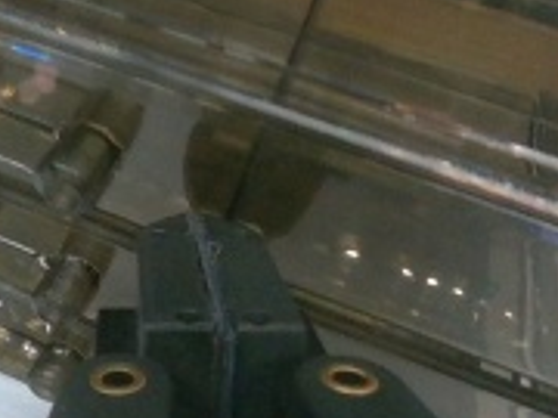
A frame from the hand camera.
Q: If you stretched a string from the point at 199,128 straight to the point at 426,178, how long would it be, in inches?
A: 1.2 in
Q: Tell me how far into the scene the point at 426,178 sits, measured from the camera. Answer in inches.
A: 3.6 in
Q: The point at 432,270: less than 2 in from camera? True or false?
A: false
